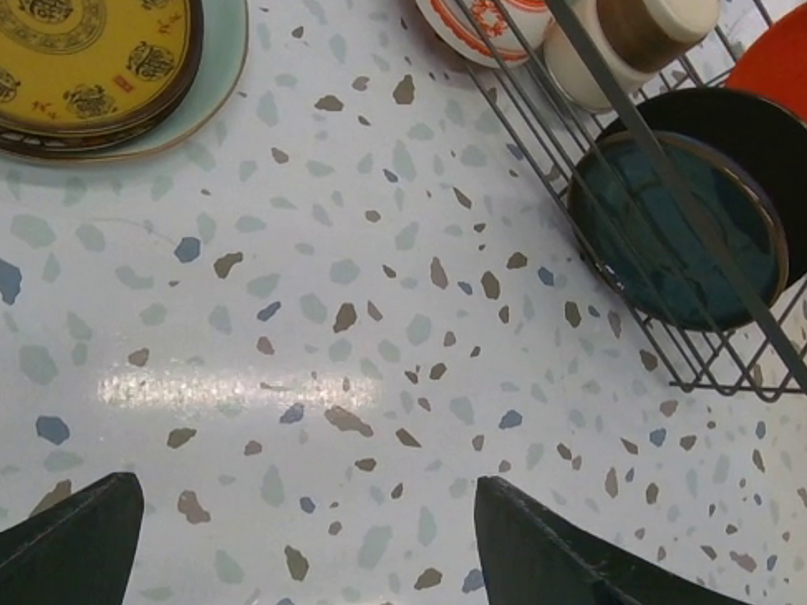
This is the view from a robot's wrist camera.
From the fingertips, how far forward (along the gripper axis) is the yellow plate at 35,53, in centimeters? 23.5 centimeters.
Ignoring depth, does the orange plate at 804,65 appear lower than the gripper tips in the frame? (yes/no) No.
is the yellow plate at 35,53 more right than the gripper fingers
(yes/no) No.
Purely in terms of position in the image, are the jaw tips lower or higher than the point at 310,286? The jaw tips are lower in the image.
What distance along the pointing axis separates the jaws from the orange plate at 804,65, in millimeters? That'd be 292 millimeters.
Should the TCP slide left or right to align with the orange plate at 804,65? Right, as far as I can tell.
